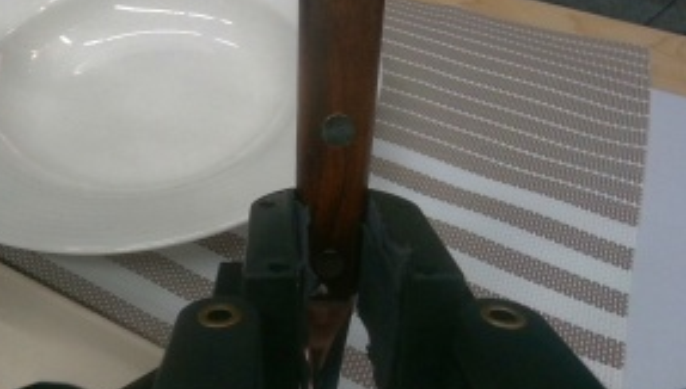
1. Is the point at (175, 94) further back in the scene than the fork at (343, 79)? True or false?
True.
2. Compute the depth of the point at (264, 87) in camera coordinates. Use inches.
The camera is 9.9 in from the point at (264, 87).
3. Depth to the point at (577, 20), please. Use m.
Roughly 0.368 m.
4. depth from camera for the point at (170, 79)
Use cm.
25.4 cm or so.
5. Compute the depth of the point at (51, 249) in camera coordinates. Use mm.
About 155 mm from the camera.
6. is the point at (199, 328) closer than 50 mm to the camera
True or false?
False.
